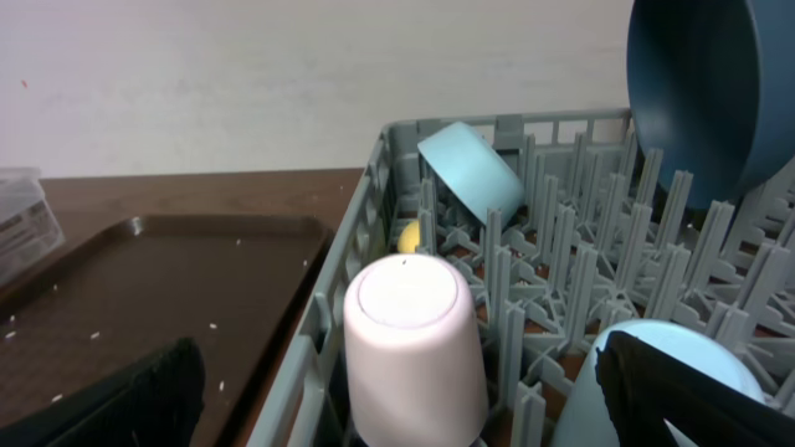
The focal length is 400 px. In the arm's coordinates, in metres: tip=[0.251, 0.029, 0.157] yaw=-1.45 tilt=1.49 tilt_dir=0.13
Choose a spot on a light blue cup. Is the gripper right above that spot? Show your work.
Light blue cup: at (478, 178)
Going straight down, the gripper lands: below the picture
Offset right in the picture ≈ 0.063 m
Offset up in the picture ≈ 0.255 m
Picture right, in the arm's axes = (cos(yaw), sin(yaw)) = (cos(-1.45), sin(-1.45)) = (0.121, -0.993)
Picture up, in the arm's axes = (-sin(yaw), cos(yaw)) = (0.993, 0.121)
Move = offset right * picture right + offset up * picture up = 0.063 * (0.121, -0.993) + 0.255 * (0.993, 0.121) = (0.261, -0.032) m
New position = tip + move = (0.251, 0.029) + (0.261, -0.032) = (0.512, -0.003) m
Length of the move = sqrt(0.261^2 + (-0.032)^2) = 0.263 m
Lined up (within 0.02 m)? 0.263 >= 0.02, so no
